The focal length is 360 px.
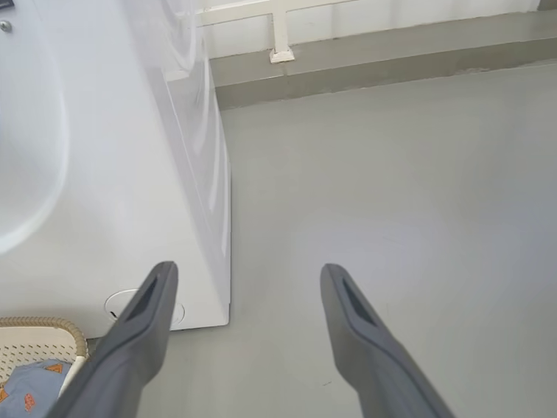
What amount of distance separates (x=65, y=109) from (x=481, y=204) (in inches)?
25.87

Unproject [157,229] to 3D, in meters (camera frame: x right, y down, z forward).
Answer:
(-0.127, 0.022, 0.368)

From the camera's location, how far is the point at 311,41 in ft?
3.72

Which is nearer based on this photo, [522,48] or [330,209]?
[330,209]

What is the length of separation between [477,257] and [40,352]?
638 millimetres

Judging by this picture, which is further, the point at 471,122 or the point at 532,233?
the point at 471,122

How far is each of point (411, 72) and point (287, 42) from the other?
350 millimetres

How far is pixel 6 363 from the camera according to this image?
44.3 cm

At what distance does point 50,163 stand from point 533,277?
2.082 feet

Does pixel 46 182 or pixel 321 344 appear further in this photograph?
pixel 321 344

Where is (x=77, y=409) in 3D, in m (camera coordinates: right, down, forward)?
(-0.032, 0.033, 0.054)

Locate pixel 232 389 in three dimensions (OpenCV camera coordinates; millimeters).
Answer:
(-59, 234, 456)

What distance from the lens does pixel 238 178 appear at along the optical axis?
0.79 metres

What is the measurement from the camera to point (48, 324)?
1.298 feet

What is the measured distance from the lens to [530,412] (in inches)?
16.20

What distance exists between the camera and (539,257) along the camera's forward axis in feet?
1.86

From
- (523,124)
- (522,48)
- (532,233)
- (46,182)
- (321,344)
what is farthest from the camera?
(522,48)

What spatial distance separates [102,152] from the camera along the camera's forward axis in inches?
11.84

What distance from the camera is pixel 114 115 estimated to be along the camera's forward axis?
0.918ft

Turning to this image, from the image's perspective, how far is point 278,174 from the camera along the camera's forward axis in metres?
0.79

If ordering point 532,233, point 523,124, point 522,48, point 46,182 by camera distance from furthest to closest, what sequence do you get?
1. point 522,48
2. point 523,124
3. point 532,233
4. point 46,182

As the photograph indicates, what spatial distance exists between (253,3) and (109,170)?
0.78 m

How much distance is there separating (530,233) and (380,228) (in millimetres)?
226
